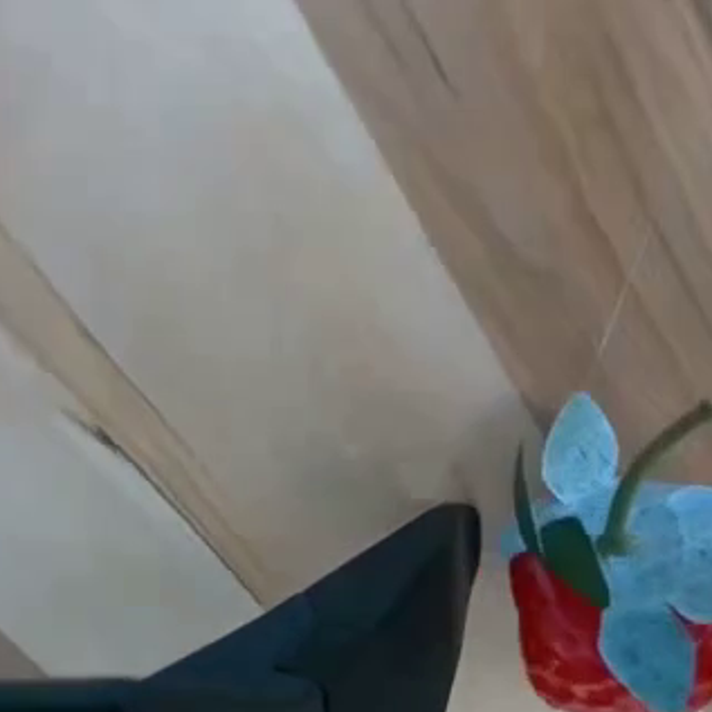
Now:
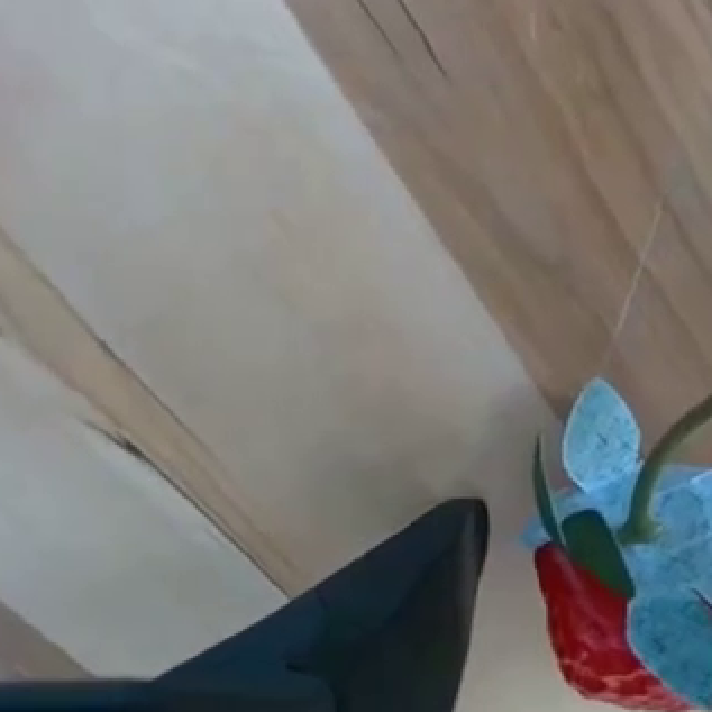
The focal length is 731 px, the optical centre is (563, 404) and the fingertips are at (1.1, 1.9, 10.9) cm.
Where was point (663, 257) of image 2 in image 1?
[651, 278]
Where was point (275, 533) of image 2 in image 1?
[250, 536]
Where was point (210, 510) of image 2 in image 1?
[186, 511]
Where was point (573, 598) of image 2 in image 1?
[547, 607]
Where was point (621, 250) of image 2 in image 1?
[610, 270]
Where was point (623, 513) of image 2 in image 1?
[600, 525]
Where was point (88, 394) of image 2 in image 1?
[70, 385]
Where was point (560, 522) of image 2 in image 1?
[538, 531]
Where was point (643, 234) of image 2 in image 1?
[632, 256]
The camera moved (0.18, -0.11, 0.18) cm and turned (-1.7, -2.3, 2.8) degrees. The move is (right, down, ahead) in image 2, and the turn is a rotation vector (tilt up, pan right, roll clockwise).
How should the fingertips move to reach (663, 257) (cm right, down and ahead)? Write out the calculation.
Same point in image 1: (651, 278)
Lens distortion: small
Without the rotation = (651, 278) rotated by (1.7, 2.3, -2.8) degrees = (675, 250)
Disparity in x = 675 − 663 = 12 px
Pixels from centre = 675 − 563 = 112 px
Depth = (focal length × move right − pixels from centre × move ahead) / disparity = (731 × 0.18 − 112 × 0.18) / 12 = (131.58 − 20.16) / 12 = 111.42 / 12 = 9.3 cm
Right of the camera = (x − centre x) × depth / focal length = (663 − 563) × 9.3 / 731 = 1.3 cm
Down from the camera = (y − centre y) × depth / focal length = (257 − 404) × 9.3 / 731 = -1.9 cm
Offset = (right, down, depth) − fingertips = (1.3, -1.9, 9.3) − (1.1, 1.9, 10.9) = (0.2, -3.8, -1.6) cm
Between the fingers? no
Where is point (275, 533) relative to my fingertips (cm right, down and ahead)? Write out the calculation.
Same point in image 1: (250, 536)
Lens distortion: small
Without the rotation = (250, 536) rotated by (1.7, 2.3, -2.8) degrees = (292, 526)
Disparity in x = 292 − 275 = 17 px
Pixels from centre = 292 − 563 = -271 px
Depth = (focal length × move right − pixels from centre × move ahead) / disparity = (731 × 0.18 − (-271) × 0.18) / 17 = (131.58 − (-48.78)) / 17 = 180.36 / 17 = 10.6 cm
Right of the camera = (x − centre x) × depth / focal length = (275 − 563) × 10.6 / 731 = -4.2 cm
Down from the camera = (y − centre y) × depth / focal length = (533 − 404) × 10.6 / 731 = 1.9 cm
Offset = (right, down, depth) − fingertips = (-4.2, 1.9, 10.6) − (1.1, 1.9, 10.9) = (-5.3, 0.0, -0.3) cm
Between the fingers? no
